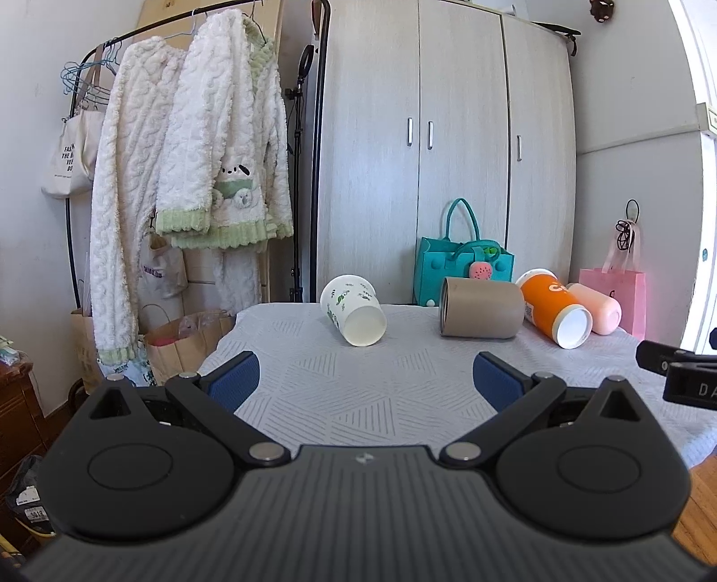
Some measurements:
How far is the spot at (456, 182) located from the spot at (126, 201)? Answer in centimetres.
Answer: 101.7cm
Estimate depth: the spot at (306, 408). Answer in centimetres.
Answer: 25.1cm
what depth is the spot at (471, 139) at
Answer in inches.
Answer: 41.5in
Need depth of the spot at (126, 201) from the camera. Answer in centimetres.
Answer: 69.2cm
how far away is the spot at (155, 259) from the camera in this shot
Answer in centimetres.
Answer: 105.3cm
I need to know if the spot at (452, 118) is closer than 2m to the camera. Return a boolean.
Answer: True
